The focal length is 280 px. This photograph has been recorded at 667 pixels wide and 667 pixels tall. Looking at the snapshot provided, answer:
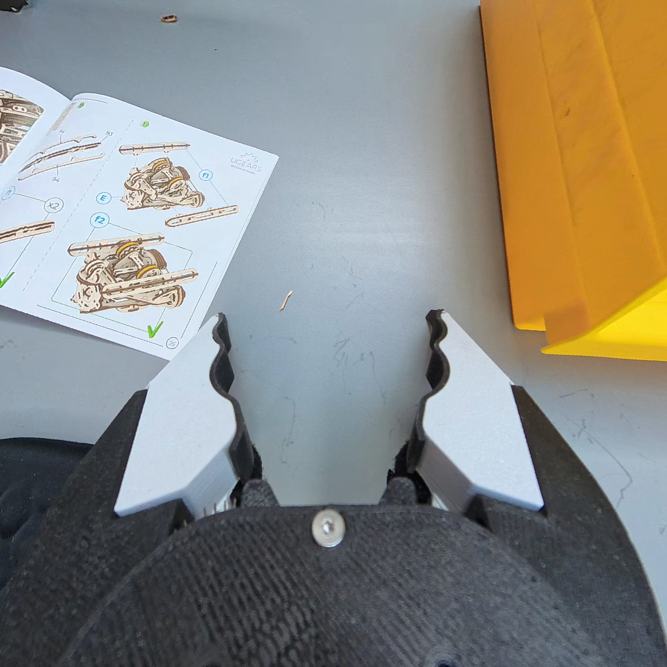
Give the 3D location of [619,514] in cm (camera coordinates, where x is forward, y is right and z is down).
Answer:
(12.6, 12.9, 8.1)

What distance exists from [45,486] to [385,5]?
0.370 metres

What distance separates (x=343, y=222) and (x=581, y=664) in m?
0.172

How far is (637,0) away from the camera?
0.266 feet

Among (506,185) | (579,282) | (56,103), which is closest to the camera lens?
(579,282)

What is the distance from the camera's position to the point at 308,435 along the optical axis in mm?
135

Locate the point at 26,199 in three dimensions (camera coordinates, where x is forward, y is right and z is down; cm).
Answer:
(15.9, -17.5, -7.6)

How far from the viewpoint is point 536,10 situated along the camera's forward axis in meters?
0.135

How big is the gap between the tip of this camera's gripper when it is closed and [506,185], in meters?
0.123

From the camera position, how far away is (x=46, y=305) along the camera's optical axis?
0.146 meters

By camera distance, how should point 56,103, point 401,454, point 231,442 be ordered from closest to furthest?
1. point 231,442
2. point 401,454
3. point 56,103

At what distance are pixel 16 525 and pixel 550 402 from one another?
23.6 cm

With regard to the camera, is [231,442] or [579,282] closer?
[231,442]

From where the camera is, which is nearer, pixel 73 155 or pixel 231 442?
pixel 231 442

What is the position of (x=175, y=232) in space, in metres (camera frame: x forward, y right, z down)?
(0.161, -0.091, -0.058)

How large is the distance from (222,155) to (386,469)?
0.204 metres

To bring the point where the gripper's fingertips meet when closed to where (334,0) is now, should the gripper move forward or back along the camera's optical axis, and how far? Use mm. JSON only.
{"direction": "forward", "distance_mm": 67}

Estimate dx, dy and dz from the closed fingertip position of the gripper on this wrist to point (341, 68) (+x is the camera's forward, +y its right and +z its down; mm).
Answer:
(47, 7, -177)

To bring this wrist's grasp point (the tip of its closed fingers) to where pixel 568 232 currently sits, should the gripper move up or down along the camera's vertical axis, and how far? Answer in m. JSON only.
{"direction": "up", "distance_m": 0.025}

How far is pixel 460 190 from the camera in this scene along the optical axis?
6.80 inches

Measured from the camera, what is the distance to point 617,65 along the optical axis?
0.287 ft

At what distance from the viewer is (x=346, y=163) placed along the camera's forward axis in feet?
0.585

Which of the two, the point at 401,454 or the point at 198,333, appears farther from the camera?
the point at 401,454

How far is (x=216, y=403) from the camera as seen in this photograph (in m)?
0.080

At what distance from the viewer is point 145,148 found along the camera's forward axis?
171mm

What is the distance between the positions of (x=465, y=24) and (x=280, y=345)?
28.1 centimetres

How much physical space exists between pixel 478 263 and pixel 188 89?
228 mm
